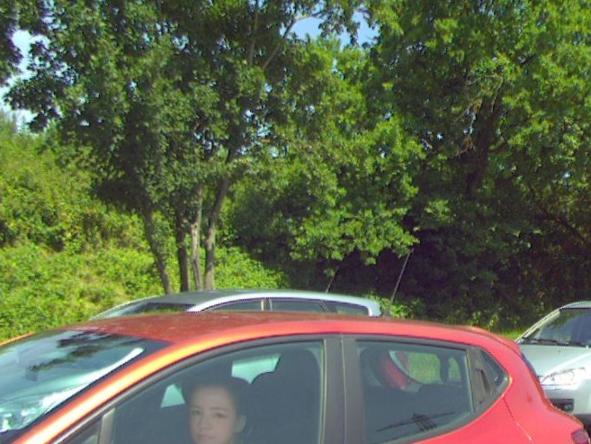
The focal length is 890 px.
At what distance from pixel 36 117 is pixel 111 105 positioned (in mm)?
1043

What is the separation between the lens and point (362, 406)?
4009mm

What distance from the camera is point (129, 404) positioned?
154 inches

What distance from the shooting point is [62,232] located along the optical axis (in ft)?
77.3

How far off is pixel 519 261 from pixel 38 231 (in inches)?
713

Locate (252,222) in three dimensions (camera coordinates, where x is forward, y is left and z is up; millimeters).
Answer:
(27855, 1309, -63)

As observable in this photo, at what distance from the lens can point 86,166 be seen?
500 inches

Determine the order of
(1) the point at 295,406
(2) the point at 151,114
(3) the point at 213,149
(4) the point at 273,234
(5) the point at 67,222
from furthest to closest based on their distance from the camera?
(4) the point at 273,234, (5) the point at 67,222, (3) the point at 213,149, (2) the point at 151,114, (1) the point at 295,406

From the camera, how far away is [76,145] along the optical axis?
1260cm

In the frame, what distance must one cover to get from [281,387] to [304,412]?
4.13 ft

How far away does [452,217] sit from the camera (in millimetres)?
27214

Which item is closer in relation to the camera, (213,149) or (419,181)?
(213,149)

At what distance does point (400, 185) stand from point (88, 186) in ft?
46.6

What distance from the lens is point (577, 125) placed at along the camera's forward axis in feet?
84.7

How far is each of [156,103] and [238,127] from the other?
67.4 inches

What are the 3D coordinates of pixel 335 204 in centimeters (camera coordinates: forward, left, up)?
(2602, -120, 46)

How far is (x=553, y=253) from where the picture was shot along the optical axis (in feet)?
111

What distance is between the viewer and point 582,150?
25737 millimetres

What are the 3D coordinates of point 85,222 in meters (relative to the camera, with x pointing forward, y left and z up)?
(24.42, 5.62, -0.05)

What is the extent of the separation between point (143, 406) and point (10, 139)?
80.8 feet

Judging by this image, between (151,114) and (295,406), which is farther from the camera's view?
(151,114)

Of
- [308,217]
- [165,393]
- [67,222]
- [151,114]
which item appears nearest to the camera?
[165,393]
